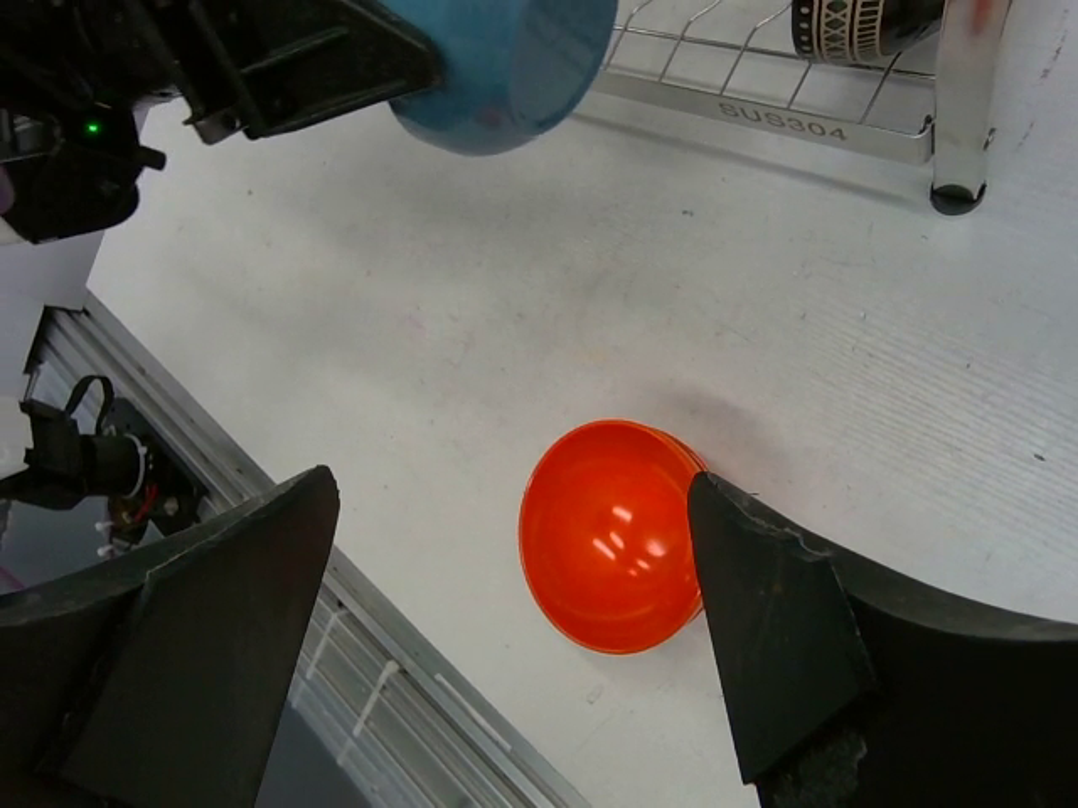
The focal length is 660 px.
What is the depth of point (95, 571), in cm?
8.8
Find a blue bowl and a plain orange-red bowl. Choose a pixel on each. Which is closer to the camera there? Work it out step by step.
Blue bowl: pixel (522, 59), depth ≈ 23.3 cm
Plain orange-red bowl: pixel (603, 512), depth ≈ 34.9 cm
Depths: 23.3 < 34.9
Closer to the camera: blue bowl
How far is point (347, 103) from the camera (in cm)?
23.8
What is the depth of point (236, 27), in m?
0.231
